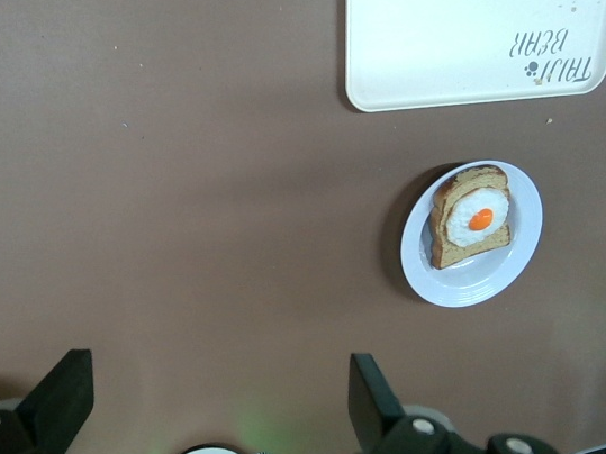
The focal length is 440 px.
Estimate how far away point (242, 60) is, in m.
0.51
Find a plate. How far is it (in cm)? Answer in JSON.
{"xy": [475, 280], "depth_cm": 64.7}
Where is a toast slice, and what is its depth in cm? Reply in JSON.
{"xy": [446, 253], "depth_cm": 61.1}
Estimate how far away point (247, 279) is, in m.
0.60
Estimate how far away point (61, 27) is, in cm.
46.8
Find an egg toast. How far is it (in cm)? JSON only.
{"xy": [460, 219], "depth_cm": 57.7}
